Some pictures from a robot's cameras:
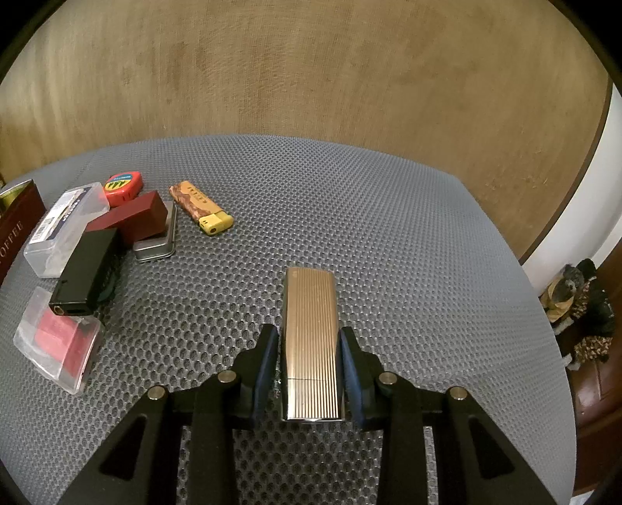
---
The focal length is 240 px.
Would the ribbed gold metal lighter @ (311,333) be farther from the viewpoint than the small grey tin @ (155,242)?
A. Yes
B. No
B
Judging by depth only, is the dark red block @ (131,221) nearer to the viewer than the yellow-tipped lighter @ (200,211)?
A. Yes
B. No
A
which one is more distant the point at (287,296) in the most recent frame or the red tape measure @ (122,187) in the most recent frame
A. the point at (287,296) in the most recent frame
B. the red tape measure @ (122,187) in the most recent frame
B
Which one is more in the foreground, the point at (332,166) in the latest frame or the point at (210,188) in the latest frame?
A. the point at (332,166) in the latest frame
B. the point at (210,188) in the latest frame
B
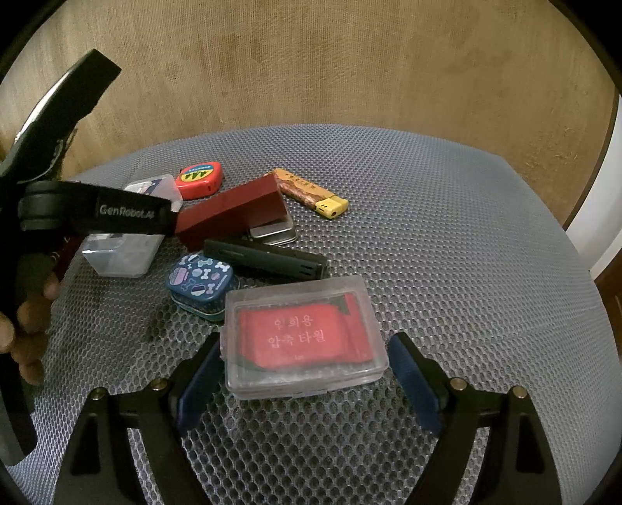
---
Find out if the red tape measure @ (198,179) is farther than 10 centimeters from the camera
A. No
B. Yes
B
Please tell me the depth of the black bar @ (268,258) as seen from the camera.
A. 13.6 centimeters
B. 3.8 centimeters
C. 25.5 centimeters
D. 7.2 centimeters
A
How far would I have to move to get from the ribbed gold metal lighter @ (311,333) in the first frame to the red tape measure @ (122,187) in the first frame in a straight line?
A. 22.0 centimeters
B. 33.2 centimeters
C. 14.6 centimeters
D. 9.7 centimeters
A
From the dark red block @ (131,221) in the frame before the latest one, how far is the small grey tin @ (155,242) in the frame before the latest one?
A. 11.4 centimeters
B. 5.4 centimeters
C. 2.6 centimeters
C
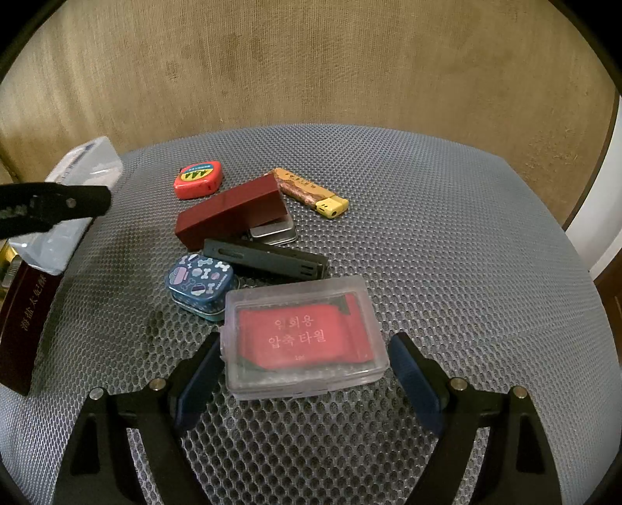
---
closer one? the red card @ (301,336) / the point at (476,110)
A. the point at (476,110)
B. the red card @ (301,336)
B
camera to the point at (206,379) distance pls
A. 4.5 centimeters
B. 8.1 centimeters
B
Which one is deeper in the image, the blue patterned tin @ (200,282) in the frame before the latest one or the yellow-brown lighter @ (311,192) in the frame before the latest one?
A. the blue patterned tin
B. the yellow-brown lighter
B
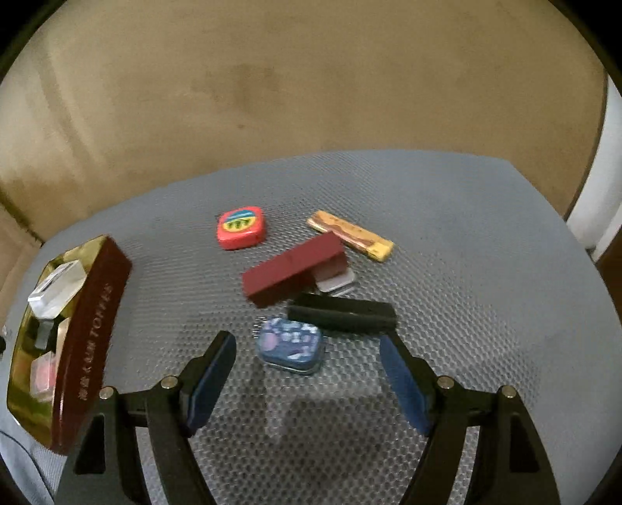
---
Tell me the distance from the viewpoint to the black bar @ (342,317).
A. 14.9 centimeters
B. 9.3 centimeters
A
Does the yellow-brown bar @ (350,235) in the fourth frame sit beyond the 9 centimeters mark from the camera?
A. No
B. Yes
B
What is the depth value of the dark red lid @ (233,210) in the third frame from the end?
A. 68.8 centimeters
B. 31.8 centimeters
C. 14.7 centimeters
C
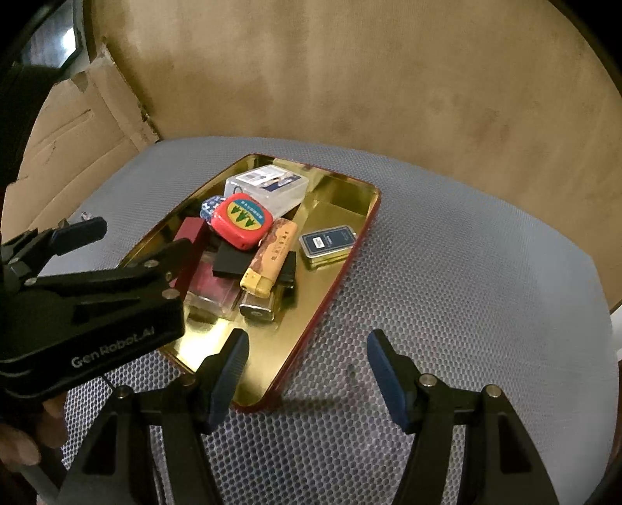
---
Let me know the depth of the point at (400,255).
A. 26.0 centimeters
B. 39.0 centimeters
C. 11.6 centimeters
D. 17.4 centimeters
A
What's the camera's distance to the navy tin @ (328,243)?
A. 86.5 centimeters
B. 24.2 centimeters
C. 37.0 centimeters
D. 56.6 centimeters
B
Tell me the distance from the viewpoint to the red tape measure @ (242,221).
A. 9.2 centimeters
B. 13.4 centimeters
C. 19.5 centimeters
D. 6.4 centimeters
C
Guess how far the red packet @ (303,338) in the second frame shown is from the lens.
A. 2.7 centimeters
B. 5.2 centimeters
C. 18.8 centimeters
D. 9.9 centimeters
D
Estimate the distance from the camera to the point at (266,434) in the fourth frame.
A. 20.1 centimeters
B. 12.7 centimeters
B
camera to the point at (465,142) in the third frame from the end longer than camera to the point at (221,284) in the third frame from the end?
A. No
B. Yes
B
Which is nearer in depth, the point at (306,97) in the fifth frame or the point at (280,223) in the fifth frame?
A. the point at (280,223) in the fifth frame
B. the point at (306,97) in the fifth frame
A
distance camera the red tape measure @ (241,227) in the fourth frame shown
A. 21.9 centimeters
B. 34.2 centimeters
A
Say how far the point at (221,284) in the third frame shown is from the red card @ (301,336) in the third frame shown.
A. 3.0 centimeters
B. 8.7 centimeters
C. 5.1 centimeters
C
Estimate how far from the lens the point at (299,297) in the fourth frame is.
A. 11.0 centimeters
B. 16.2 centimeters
B
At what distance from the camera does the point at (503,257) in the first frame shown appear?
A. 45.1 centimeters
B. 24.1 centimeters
B
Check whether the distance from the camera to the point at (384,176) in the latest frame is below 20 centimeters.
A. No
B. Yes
A
